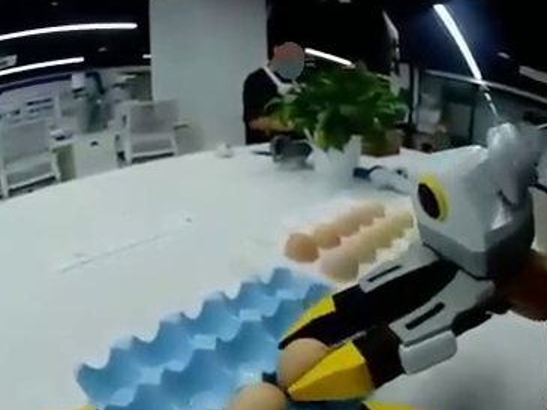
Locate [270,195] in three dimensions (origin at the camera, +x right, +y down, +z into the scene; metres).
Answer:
(-0.006, -0.021, 0.699)

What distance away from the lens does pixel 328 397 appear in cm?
15.0

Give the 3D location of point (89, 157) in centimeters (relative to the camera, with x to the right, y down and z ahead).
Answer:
(-146.0, -44.0, 225.7)

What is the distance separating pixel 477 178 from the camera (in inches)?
5.76

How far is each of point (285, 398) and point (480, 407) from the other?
0.183 m

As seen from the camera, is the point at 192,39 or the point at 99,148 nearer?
the point at 99,148

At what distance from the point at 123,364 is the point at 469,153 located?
274 mm

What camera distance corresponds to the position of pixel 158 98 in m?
3.590

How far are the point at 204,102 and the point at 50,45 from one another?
4.133 meters

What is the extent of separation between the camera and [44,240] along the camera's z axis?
45.6 cm

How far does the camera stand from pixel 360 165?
3.727ft

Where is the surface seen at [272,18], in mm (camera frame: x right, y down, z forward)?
(74, -2454, 3655)

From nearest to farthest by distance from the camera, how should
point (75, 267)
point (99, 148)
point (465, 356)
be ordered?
point (465, 356) → point (75, 267) → point (99, 148)

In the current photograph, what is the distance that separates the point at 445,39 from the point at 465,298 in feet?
18.651

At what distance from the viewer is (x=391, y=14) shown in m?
3.882

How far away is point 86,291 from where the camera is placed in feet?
1.060

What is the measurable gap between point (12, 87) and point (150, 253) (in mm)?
6631

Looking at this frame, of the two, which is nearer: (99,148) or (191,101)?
(99,148)

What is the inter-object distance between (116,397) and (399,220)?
0.443 metres

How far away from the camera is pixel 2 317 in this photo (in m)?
0.251

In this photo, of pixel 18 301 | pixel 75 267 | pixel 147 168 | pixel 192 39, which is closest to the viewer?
pixel 18 301

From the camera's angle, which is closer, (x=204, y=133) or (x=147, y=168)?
(x=147, y=168)

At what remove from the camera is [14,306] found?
276 mm
